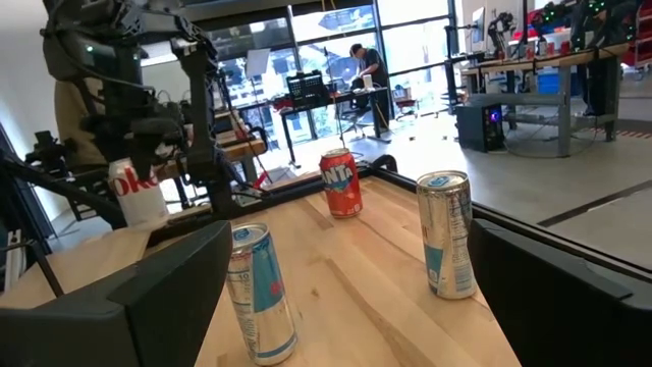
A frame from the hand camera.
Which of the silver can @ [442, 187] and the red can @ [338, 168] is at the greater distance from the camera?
the red can

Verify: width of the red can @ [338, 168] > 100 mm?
nope

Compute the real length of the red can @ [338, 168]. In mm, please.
126 mm

